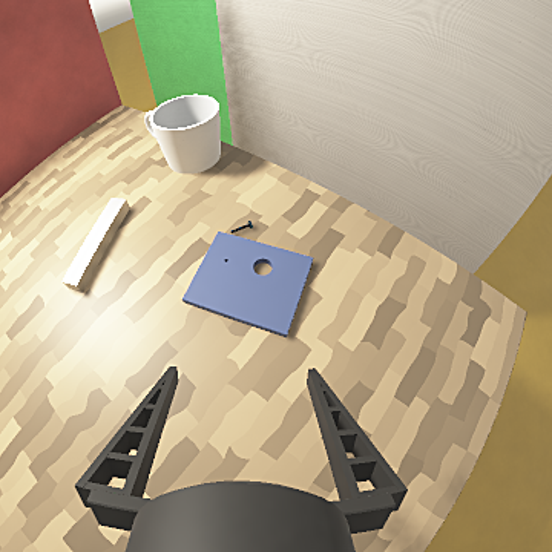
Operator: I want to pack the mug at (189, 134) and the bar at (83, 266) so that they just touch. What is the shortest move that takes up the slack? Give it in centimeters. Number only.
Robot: 8.6
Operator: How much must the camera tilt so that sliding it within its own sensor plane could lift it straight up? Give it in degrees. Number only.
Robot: 60
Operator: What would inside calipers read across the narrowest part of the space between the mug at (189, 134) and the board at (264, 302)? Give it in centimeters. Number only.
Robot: 12.2
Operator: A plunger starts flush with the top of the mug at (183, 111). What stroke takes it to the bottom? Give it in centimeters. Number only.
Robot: 7.7
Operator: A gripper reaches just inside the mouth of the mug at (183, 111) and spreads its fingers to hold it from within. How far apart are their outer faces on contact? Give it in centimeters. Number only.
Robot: 8.9
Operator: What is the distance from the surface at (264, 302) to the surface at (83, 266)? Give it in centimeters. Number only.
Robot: 22.2
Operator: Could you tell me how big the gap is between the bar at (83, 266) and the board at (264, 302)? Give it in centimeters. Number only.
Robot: 13.1
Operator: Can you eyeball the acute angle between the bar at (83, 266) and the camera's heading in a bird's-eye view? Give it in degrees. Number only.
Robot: 12
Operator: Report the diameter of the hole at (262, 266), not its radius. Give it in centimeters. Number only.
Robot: 2.1
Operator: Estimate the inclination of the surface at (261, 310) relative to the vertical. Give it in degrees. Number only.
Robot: 90
